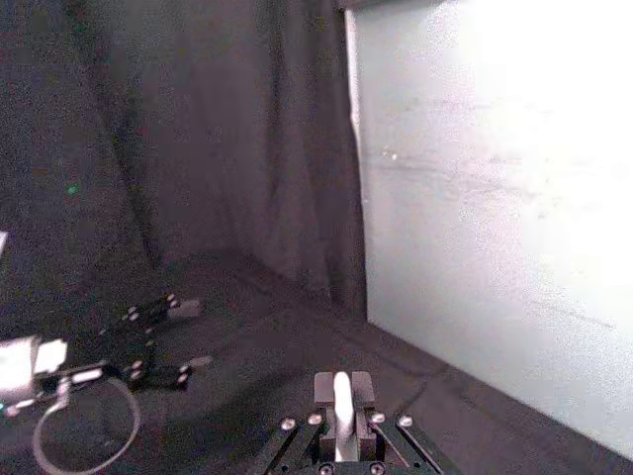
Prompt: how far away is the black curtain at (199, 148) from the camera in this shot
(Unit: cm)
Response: 81

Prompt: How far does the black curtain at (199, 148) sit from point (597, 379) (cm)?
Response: 85

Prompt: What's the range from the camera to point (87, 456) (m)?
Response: 0.40

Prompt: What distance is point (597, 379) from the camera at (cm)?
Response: 65

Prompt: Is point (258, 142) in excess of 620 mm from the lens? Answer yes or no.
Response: yes

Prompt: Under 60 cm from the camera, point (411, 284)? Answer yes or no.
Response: no

